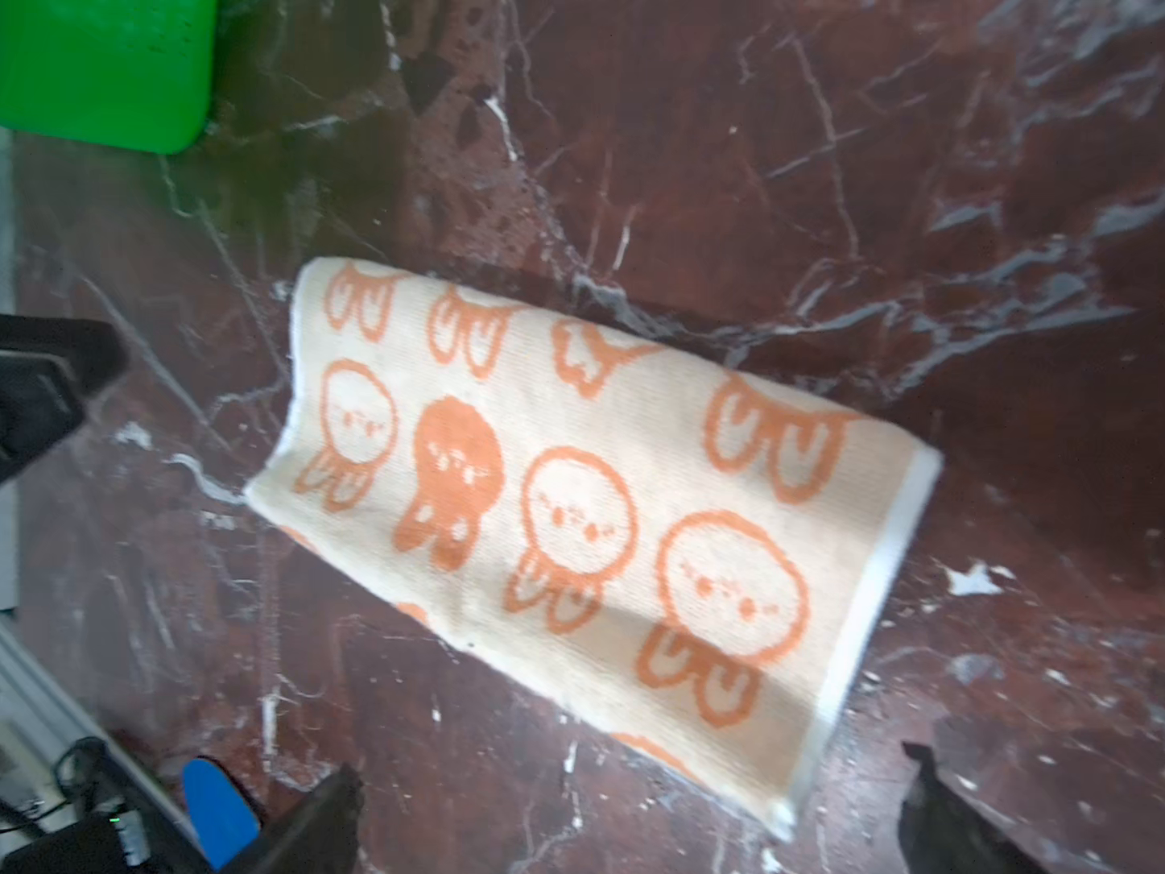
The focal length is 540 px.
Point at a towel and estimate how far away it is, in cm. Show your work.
Location: (639, 521)
Edges: (499, 669), (633, 337)
Apparent span = √((633 − 499)² + (669 − 337)²) = 358 px
Actual span ≈ 12.0 cm
Distance = focal length × actual span ÷ apparent span = 540 × 12.0 ÷ 358 = 18.1 cm
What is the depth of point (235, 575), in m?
0.33
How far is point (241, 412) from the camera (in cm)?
31.1
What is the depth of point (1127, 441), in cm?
13.5
